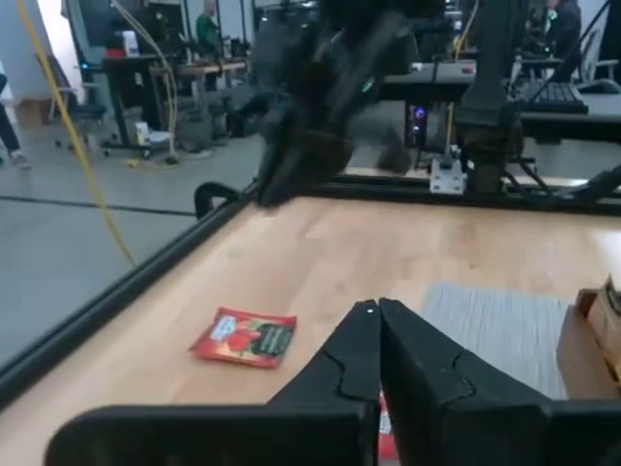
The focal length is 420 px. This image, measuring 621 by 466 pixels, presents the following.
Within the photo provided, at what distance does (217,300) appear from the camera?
16.86 inches

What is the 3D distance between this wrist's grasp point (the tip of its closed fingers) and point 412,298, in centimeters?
32.0

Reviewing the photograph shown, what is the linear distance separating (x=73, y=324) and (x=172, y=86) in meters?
4.554

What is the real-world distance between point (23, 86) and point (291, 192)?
5.918 meters

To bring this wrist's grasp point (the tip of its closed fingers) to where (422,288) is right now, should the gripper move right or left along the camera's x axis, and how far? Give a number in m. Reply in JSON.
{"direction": "right", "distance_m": 0.100}

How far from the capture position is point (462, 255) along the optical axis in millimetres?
486

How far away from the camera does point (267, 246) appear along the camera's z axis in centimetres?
53.6

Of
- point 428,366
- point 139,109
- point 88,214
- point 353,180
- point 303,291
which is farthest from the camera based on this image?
point 139,109

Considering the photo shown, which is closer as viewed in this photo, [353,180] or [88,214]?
[353,180]

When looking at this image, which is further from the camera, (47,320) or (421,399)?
(47,320)

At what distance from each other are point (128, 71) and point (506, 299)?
4921mm

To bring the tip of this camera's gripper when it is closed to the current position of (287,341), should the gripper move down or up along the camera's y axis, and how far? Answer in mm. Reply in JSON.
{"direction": "down", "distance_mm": 73}

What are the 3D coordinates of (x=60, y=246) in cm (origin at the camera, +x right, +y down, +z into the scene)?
(-155.8, 8.5, 269.0)

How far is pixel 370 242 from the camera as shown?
20.95 inches

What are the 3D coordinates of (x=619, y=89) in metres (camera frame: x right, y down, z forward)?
(0.899, -0.417, 1.160)

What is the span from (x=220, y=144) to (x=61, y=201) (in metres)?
1.880

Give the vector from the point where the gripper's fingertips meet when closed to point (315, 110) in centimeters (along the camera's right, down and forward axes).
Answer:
(-1.3, -11.3, 21.1)

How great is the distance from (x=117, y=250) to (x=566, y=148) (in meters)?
2.442

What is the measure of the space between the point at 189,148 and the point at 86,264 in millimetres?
2436

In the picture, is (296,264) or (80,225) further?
(80,225)

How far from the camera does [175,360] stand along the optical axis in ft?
1.144

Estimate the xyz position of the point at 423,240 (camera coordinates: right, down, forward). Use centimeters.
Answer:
(14.5, 0.9, 52.8)

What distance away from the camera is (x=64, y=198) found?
3438 millimetres

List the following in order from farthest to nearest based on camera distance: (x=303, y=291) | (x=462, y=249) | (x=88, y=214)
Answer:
1. (x=88, y=214)
2. (x=462, y=249)
3. (x=303, y=291)

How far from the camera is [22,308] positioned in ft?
6.783

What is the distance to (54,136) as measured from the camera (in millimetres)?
5344

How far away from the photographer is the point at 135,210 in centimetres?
311.2
